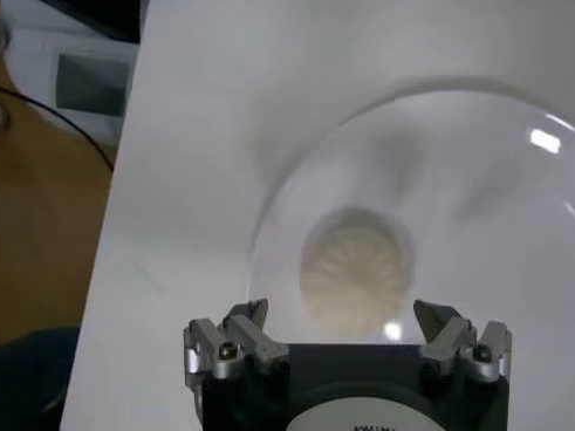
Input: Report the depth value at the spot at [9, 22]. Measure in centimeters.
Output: ~97.7 cm
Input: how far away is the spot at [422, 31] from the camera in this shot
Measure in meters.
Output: ~0.313 m
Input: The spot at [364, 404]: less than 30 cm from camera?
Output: yes
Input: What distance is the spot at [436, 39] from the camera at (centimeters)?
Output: ~31.1 cm
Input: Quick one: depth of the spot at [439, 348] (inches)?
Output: ~6.0 in
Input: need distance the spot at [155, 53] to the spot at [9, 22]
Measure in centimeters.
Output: ~88.3 cm
